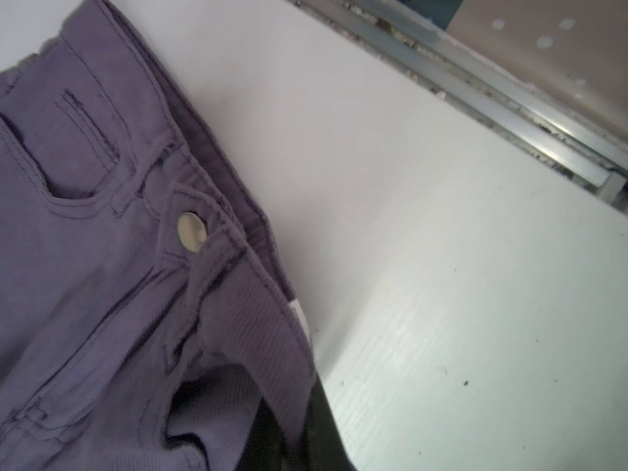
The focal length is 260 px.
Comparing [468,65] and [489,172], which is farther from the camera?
[468,65]

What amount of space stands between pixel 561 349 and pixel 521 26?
18.2cm

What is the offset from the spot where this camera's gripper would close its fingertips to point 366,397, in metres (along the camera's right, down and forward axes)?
(0.037, 0.037, 0.061)

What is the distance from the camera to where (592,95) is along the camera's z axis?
7.54 inches

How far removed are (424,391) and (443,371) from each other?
0.051 ft

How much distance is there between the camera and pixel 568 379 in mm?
155

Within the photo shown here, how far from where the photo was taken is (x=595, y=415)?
0.15m

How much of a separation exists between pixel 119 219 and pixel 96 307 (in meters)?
0.05

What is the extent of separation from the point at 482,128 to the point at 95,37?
0.24 metres

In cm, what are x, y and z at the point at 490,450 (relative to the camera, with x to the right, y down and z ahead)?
(9.6, 11.0, 15.5)

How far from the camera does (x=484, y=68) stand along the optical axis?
0.684 ft

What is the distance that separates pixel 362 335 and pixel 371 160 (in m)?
0.10

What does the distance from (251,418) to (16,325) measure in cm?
15.8

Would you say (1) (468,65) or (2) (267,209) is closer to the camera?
(2) (267,209)

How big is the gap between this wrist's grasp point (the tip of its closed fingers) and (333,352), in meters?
0.07

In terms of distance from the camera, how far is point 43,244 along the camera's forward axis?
14.9 centimetres

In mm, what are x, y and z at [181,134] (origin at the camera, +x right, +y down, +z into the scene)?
(-75, -53, 143)

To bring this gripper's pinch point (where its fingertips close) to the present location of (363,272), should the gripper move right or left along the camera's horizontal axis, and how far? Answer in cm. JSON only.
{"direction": "right", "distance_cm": 3.6}

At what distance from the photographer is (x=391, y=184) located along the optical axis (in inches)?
6.27

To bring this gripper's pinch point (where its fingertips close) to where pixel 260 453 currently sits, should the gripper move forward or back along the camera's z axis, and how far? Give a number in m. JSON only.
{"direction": "back", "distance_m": 0.036}

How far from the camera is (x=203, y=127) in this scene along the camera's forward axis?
154 mm

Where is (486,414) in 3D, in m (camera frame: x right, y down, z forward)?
(0.094, 0.092, 0.155)

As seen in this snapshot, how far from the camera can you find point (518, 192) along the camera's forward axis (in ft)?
0.52

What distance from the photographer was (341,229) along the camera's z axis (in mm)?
159

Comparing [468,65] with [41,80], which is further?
[468,65]
